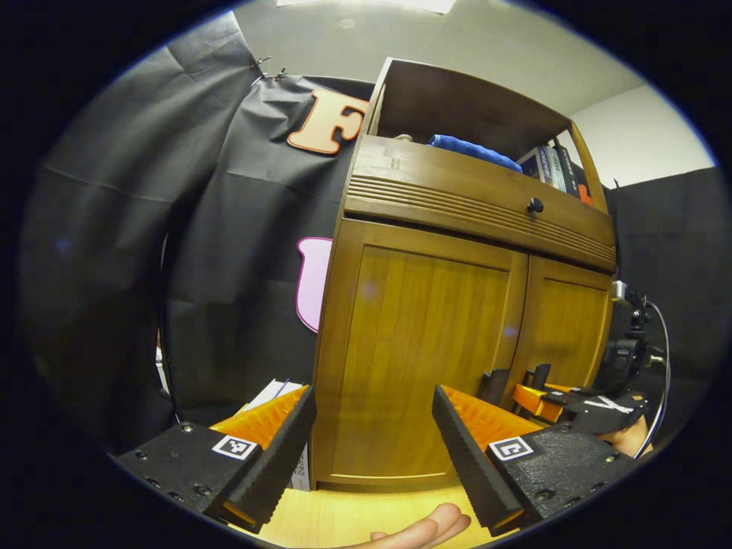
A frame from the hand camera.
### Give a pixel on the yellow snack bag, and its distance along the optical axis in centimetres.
not visible

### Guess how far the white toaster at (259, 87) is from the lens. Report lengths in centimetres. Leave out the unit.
no white toaster in view

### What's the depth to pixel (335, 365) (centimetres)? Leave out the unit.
26.9

